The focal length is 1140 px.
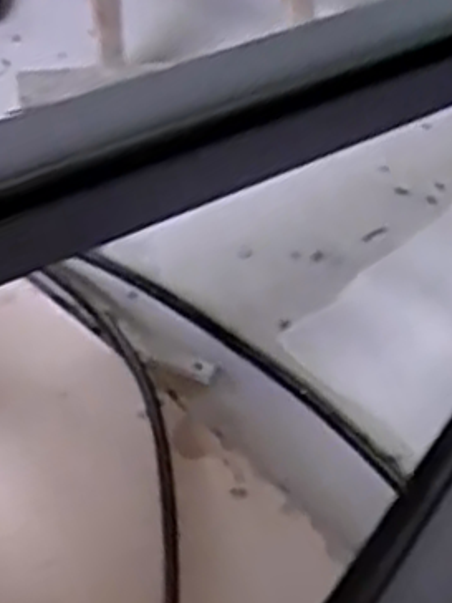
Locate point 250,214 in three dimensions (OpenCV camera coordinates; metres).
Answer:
(0.017, -0.061, 0.803)

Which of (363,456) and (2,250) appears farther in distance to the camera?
(363,456)

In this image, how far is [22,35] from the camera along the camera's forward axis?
0.95m

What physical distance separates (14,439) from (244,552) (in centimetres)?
14.6

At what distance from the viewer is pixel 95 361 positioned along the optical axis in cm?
69.8

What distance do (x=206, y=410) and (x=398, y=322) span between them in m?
0.15

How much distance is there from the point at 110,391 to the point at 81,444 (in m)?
0.04

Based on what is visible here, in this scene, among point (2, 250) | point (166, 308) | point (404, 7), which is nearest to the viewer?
point (2, 250)

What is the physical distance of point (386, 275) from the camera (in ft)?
2.60

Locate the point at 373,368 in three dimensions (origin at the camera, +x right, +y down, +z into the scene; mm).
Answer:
(94, 43, 732)

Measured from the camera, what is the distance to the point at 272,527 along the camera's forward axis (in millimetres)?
636

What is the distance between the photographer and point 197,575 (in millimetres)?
613

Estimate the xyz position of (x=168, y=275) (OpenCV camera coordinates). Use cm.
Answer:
(-4.1, -1.8, 79.4)

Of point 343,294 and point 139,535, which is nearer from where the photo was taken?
point 139,535

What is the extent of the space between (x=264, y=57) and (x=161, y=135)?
7.8cm

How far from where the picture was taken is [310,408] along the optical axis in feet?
2.25

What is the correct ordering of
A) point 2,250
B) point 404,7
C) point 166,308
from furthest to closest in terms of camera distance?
point 166,308, point 404,7, point 2,250

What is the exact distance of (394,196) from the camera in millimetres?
877

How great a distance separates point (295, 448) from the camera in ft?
2.20

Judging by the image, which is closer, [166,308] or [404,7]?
[404,7]

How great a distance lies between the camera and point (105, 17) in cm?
88.7

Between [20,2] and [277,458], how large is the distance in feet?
1.69

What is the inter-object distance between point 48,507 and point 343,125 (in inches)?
10.79
